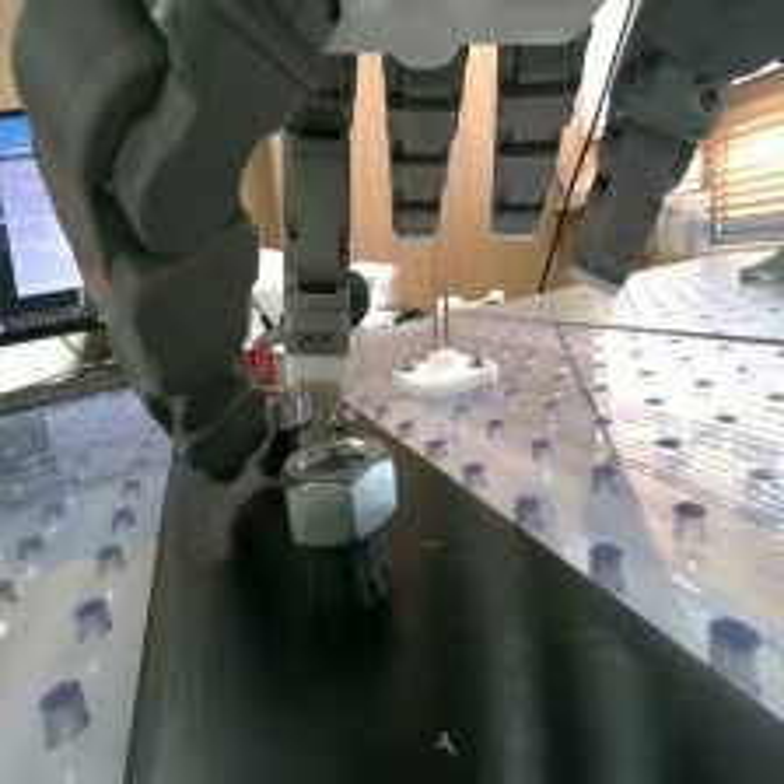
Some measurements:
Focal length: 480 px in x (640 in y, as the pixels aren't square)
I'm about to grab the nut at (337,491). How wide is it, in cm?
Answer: 1.8
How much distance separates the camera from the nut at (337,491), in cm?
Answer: 7.6
